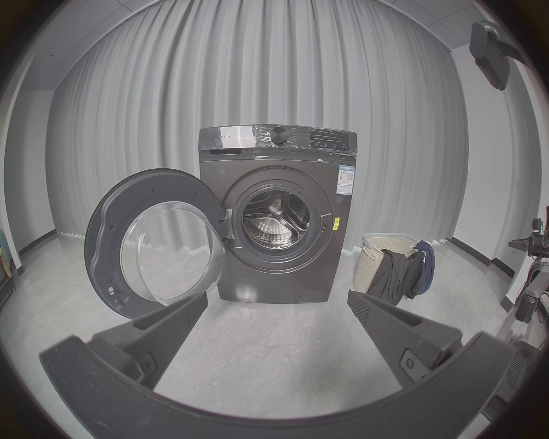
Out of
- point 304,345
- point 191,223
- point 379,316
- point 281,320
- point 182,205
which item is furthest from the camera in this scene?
point 191,223

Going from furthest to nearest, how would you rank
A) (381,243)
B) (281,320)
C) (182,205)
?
(381,243)
(281,320)
(182,205)

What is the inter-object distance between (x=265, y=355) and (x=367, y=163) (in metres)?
1.324

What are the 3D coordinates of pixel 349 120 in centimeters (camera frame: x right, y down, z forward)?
(58.4, -76.3, 94.2)

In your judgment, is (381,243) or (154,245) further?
(154,245)

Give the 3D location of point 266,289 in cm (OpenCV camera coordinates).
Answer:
(-4.0, 34.7, 69.1)

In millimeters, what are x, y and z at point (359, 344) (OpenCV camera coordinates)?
(382, 562, 482)

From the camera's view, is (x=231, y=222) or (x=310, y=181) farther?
(x=231, y=222)

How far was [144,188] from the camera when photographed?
27.2 cm

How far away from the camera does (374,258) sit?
643 millimetres

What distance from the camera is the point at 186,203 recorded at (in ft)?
1.253

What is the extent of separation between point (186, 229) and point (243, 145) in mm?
954

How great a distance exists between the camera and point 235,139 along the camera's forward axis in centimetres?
46.7

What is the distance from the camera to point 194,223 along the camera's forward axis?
45.21 inches

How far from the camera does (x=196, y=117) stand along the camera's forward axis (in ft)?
2.797

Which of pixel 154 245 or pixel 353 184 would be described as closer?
pixel 353 184

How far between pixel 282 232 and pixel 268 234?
0.288 ft

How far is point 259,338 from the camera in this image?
1.799ft

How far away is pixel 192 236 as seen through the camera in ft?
3.806

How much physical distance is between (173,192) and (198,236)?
964 mm

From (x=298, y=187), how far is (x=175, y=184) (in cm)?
39.9

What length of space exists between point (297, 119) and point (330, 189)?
0.718 metres

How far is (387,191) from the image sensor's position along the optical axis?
1.108m
